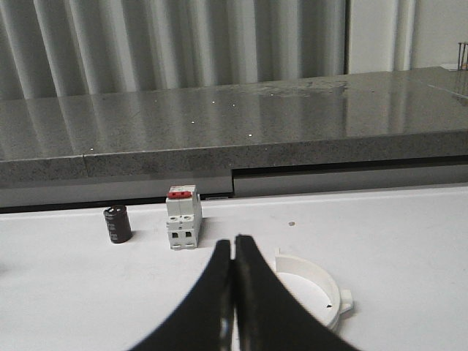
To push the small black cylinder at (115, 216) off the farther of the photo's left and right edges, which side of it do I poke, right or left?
Left
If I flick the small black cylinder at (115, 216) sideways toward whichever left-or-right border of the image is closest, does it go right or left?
Left
